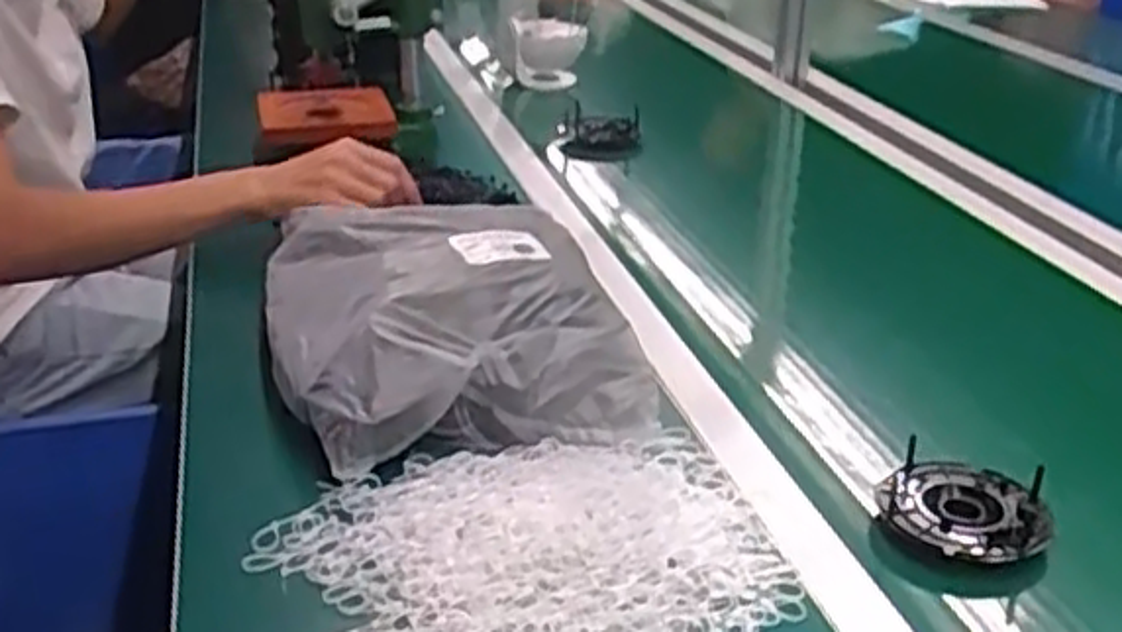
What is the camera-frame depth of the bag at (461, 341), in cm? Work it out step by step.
Opposite edges: (271, 363), (650, 363)
Actual size across the line of sight ≈ 28.6 cm
Size in pixels = 650 - 271 = 379 px
Focal length ≈ 1190 px
Depth = focal length × actual size / size in pixels = 1190 × 28.6 / 379 = 89.8 cm
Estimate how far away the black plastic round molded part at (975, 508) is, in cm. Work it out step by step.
Opposite edges: (875, 488), (1053, 531)
Actual size across the line of sight ≈ 11.3 cm
Size in pixels = √((1053 - 875)² + (531 - 488)²) = 183 px
Depth = focal length × actual size / size in pixels = 1190 × 11.3 / 183 = 73.5 cm
